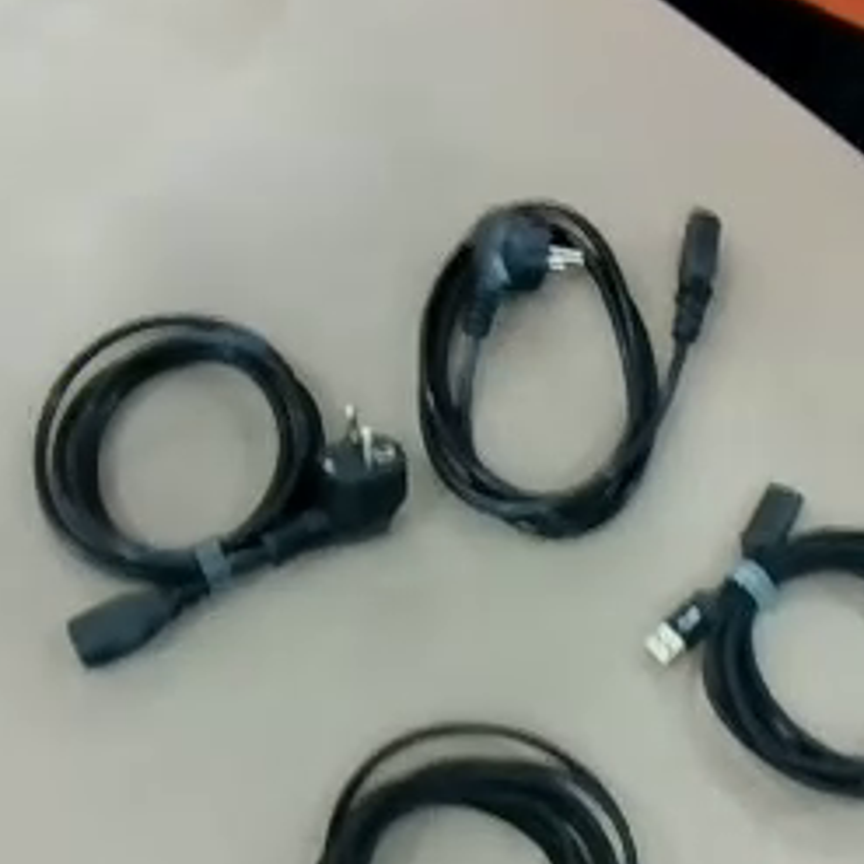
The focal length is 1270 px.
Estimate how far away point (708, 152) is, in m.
0.597
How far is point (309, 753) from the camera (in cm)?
50.6
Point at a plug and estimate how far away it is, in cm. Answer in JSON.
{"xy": [362, 466], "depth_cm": 49.9}
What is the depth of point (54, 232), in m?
0.567
